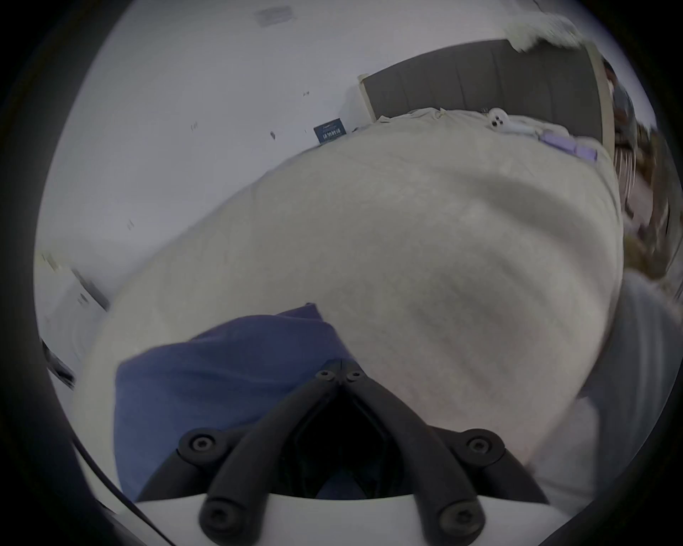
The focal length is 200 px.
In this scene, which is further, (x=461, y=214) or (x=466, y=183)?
(x=466, y=183)

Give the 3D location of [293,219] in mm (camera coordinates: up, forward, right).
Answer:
(81, 291, -73)

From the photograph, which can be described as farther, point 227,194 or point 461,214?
point 227,194

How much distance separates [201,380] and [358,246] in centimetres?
18.7

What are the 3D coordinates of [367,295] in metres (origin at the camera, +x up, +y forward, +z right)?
(-0.017, 0.154, 0.019)

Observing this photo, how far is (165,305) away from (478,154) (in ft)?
2.00

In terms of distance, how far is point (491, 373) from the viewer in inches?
3.42

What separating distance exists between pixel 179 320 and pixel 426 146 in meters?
0.53

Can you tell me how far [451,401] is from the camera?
87 millimetres

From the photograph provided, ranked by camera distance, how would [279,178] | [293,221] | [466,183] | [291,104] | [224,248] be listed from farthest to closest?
[291,104], [279,178], [224,248], [293,221], [466,183]

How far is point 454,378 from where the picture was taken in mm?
94

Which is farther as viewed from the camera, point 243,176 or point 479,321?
point 243,176

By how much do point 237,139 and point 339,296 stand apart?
3.611ft

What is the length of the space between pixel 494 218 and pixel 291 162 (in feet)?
2.85

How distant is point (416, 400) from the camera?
0.09 metres

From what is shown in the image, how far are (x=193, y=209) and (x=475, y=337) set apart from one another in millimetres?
1243

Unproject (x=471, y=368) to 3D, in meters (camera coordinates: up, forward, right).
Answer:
(-0.056, 0.094, 0.075)

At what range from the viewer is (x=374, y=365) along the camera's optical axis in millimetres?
116

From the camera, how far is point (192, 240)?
48.4cm

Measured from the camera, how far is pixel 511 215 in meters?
0.15

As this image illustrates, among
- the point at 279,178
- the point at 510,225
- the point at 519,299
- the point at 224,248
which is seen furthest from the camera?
the point at 279,178

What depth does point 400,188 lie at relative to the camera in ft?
0.82

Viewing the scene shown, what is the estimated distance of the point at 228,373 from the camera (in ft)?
0.41
